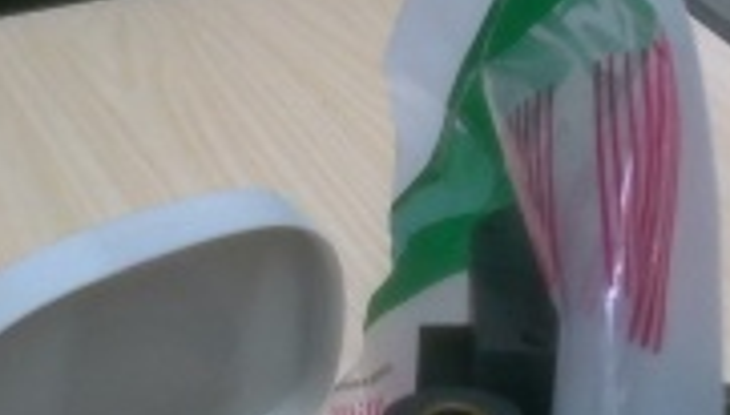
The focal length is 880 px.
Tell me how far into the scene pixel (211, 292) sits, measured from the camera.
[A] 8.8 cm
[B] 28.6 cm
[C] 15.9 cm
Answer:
[C]
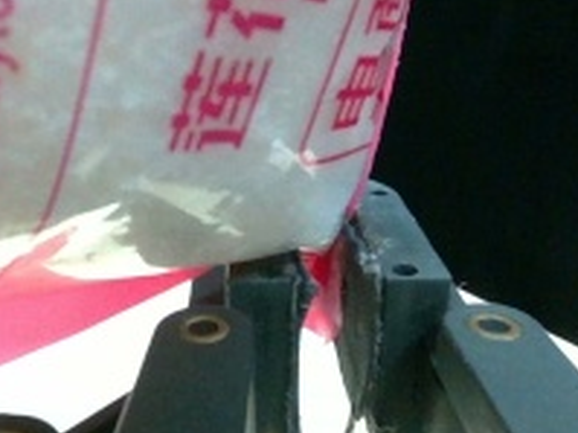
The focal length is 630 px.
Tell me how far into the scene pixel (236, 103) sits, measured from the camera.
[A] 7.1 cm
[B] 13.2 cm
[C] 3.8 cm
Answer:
[A]
